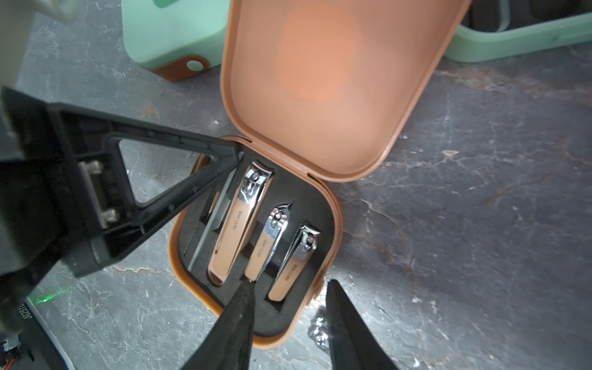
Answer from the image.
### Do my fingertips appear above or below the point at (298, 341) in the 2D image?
Above

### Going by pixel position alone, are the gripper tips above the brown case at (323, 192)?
No

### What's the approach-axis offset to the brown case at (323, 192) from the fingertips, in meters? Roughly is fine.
0.04 meters

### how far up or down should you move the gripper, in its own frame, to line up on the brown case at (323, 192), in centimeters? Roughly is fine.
Up 3 centimeters

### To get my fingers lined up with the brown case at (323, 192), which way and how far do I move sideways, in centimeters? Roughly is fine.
Right 2 centimeters

